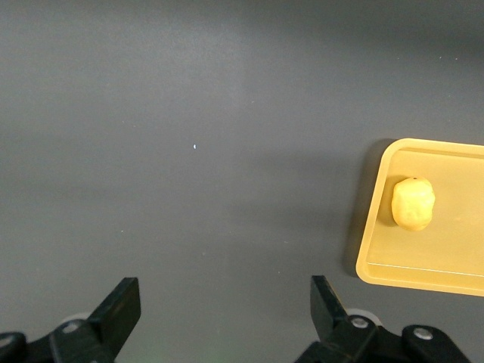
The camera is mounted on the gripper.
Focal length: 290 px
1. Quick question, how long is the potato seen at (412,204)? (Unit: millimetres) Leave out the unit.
84
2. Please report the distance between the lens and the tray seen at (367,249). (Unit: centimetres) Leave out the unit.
50.7
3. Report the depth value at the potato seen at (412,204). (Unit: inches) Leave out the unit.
17.8
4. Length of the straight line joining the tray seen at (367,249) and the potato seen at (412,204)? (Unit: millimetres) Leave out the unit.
110
